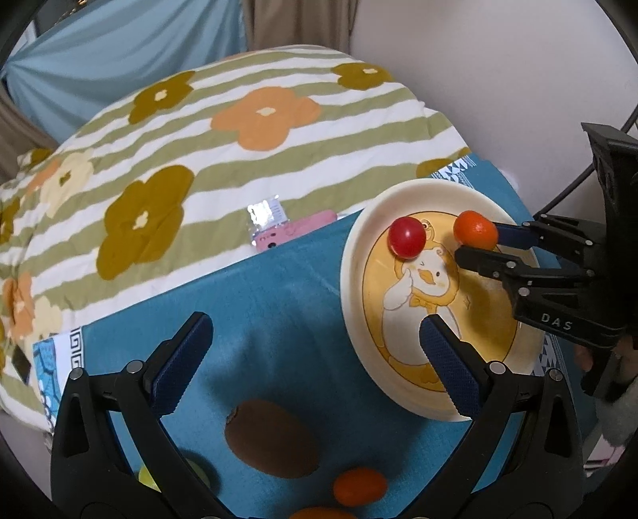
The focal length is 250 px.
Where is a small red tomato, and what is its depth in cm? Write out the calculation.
Location: (406, 235)
Endpoints: (406, 216), (406, 259)
Size in pixels = 259 − 216 = 43 px
Real size ≈ 3.3 cm
Depth = focal length × real size / size in pixels = 250 × 3.3 / 43 = 19.2 cm
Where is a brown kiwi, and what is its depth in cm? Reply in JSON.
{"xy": [269, 438], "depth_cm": 10.8}
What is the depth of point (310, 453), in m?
0.111
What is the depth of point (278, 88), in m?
0.628
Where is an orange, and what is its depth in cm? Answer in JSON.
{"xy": [473, 229], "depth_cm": 14.8}
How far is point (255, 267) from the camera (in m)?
0.198
